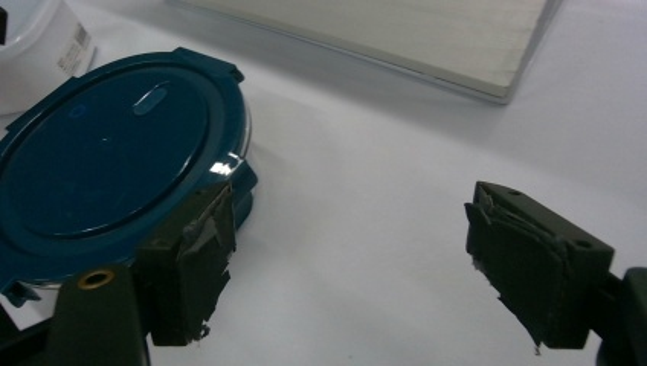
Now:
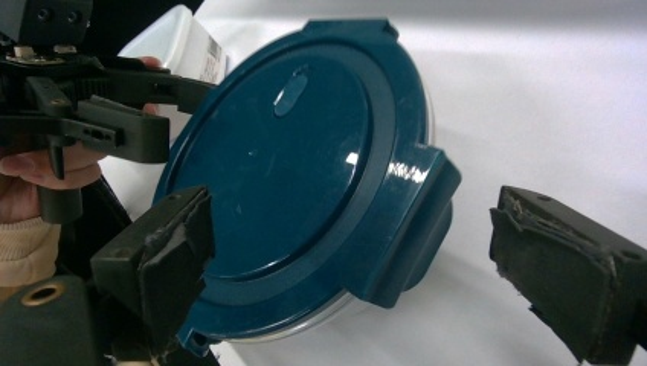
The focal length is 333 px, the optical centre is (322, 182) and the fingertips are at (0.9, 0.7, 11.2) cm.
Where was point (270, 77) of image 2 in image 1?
[136, 82]
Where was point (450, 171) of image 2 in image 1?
[250, 174]
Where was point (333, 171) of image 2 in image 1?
[171, 162]
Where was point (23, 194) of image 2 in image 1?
out of view
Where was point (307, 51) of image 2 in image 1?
[172, 70]
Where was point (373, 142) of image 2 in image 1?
[204, 147]
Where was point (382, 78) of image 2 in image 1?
[221, 106]
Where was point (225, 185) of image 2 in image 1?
[72, 162]
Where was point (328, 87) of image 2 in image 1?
[181, 102]
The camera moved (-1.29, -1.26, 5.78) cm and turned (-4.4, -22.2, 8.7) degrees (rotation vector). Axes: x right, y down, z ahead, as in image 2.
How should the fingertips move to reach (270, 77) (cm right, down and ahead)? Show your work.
In image 1: (136, 82)
Lens distortion: small
Without the rotation = (136, 82) rotated by (4.4, 22.2, -8.7) degrees = (266, 85)
Parallax in y = 85 - 77 = 8 px, too small to triangulate
Depth by eye ≈ 16.2 cm
Right of the camera = (x - centre x) × depth / focal length = (270 - 322) × 16.2 / 333 = -2.5 cm
Down from the camera = (y - centre y) × depth / focal length = (77 - 182) × 16.2 / 333 = -5.1 cm
Offset = (right, down, depth) - fingertips = (-2.5, -5.1, 16.2) - (0.9, 0.7, 11.2) = (-3.4, -5.8, 5.0) cm
Between the fingers? no
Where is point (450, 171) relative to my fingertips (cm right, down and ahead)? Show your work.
In image 1: (250, 174)
Lens distortion: small
Without the rotation = (250, 174) rotated by (4.4, 22.2, -8.7) degrees = (378, 149)
Parallax in x = 378 - 450 = -72 px
Pixels from centre = 378 - 322 = 56 px
Depth = (focal length × move right - pixels from centre × move ahead) / parallax = (333 × (-1.29) - 56 × 5.78) / (-72) = (-429.57 - 323.68) / (-72) = -753.25 / (-72) = 10.5 cm
Right of the camera = (x - centre x) × depth / focal length = (450 - 322) × 10.5 / 333 = 4.0 cm
Down from the camera = (y - centre y) × depth / focal length = (171 - 182) × 10.5 / 333 = -0.3 cm
Offset = (right, down, depth) - fingertips = (4.0, -0.3, 10.5) - (0.9, 0.7, 11.2) = (3.1, -1.0, -0.7) cm
Between the fingers? maybe
